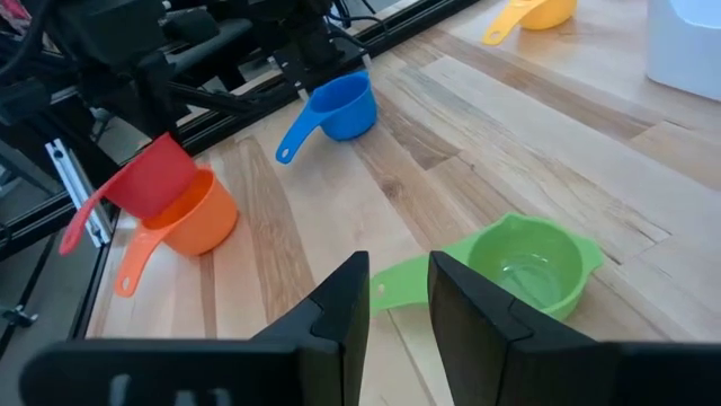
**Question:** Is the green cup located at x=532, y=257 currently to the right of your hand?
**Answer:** Yes

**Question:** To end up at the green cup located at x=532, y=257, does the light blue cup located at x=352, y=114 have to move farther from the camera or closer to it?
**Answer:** Closer

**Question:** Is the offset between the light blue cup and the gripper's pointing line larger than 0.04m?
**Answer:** No

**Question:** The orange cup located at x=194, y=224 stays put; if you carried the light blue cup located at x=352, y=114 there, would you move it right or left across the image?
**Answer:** Left

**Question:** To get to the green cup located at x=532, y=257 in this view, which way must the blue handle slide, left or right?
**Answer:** Right

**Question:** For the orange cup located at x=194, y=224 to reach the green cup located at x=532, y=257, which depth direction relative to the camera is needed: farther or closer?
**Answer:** Closer

